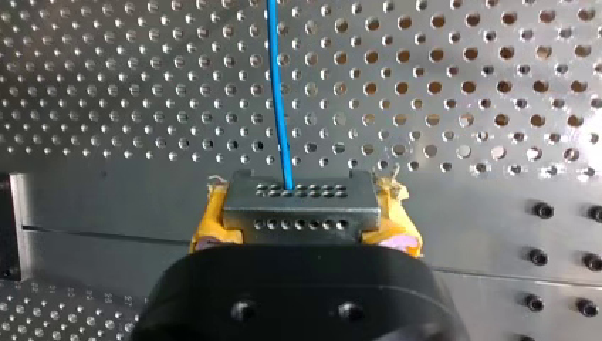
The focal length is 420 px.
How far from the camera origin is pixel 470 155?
0.269 metres

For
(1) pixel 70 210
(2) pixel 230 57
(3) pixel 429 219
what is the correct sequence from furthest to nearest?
(1) pixel 70 210 → (2) pixel 230 57 → (3) pixel 429 219

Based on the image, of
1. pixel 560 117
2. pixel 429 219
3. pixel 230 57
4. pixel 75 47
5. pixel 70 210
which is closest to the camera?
pixel 560 117

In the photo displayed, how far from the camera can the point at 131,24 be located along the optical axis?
12.57 inches

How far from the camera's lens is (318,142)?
29.5 cm

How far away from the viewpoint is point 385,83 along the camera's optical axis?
0.276 meters

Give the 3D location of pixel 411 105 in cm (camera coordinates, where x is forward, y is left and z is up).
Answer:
(27.4, -7.2, 4.5)

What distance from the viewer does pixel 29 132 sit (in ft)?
1.192

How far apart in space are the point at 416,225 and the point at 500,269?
0.059 m

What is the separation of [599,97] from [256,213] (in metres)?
0.231

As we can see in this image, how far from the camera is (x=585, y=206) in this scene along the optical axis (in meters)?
0.256

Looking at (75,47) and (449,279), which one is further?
(75,47)

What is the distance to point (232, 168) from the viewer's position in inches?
12.44

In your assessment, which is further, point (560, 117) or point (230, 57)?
point (230, 57)

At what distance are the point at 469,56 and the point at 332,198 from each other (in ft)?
0.621

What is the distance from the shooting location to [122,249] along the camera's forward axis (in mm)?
357

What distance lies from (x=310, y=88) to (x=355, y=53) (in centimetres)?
3.8

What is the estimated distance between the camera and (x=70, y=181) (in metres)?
0.360

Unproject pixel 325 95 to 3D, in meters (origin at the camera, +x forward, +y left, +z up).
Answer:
(0.288, -0.018, 0.054)

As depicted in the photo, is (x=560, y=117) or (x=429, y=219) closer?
(x=560, y=117)

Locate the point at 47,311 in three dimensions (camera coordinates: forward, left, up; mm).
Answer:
(392, 232, -126)

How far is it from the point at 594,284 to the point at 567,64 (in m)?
0.135

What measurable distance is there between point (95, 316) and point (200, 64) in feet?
0.788
